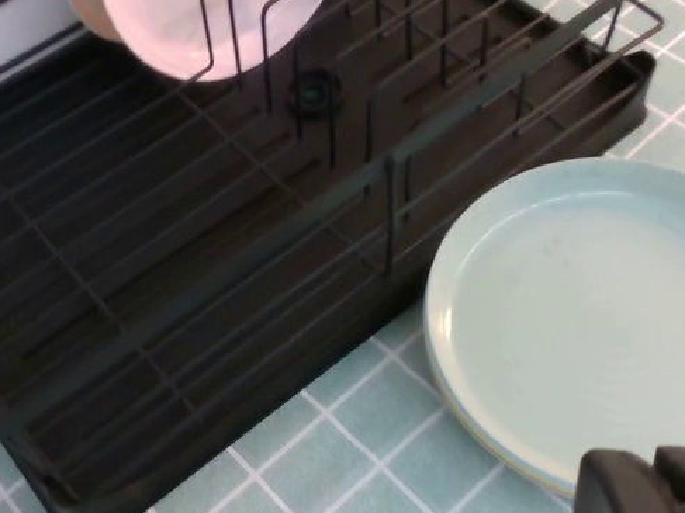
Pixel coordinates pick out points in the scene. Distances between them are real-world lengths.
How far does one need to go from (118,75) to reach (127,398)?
0.254 meters

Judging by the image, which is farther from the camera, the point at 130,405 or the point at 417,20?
the point at 417,20

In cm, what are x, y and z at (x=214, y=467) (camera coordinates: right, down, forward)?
(-6.5, 10.7, 42.9)

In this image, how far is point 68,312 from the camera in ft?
1.564

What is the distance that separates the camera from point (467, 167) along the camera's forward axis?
52.5 centimetres

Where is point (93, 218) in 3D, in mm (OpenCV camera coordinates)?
(-152, -23, 521)

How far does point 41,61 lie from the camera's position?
1.922ft

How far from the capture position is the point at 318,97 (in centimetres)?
55.9

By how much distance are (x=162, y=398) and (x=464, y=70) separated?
0.297m

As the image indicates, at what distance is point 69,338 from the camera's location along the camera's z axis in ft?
1.530

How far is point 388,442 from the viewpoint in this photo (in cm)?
43.0

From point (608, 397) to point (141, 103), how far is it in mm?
351

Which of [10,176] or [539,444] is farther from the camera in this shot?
[10,176]

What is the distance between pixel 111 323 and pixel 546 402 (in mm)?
235

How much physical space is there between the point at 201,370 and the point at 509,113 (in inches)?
10.25

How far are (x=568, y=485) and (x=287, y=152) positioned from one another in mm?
273

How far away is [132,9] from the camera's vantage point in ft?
1.621

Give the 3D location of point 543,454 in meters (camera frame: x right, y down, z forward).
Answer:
(0.093, 0.092, 0.395)

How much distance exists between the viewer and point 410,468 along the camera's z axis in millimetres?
417

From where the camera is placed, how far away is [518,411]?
1.349 feet
